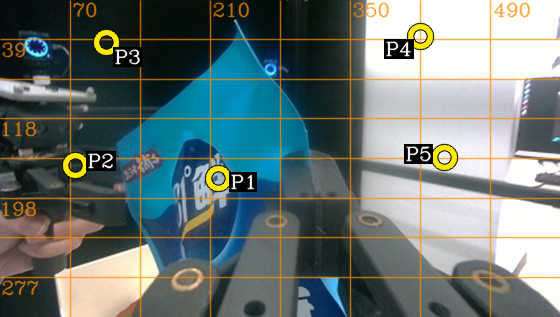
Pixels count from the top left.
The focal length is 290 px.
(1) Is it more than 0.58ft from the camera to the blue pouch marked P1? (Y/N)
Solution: N
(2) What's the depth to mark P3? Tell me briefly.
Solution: Roughly 3.7ft.
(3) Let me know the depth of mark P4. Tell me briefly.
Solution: It's 4.7ft away.
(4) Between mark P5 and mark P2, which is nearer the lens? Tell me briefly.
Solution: Should be mark P2.
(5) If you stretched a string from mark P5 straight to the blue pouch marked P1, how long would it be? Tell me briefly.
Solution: Somewhere around 5.2ft.
